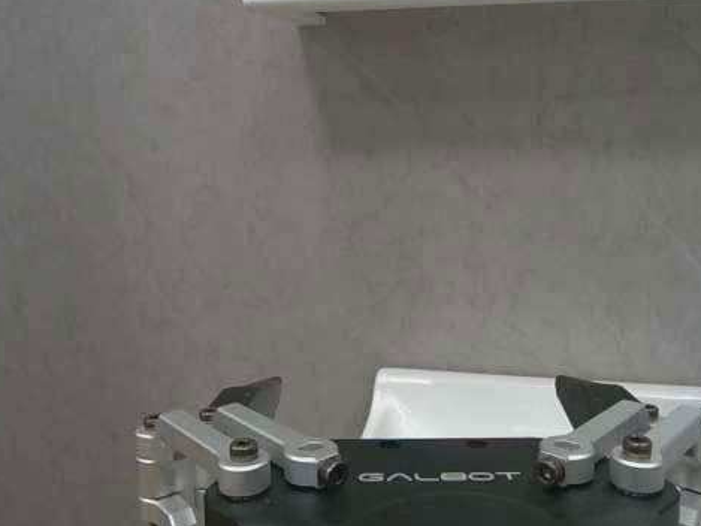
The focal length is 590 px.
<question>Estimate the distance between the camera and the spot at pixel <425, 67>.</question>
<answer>As far as I can tell, the spot at pixel <425, 67> is 556 mm from the camera.</answer>
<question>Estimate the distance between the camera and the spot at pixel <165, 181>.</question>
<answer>As far as I can tell, the spot at pixel <165, 181> is 659 mm from the camera.</answer>
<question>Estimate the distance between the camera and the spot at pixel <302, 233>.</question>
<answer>As far as I can tell, the spot at pixel <302, 233> is 637 mm from the camera.</answer>
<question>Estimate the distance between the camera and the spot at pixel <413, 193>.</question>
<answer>As far as I can tell, the spot at pixel <413, 193> is 594 mm from the camera.</answer>
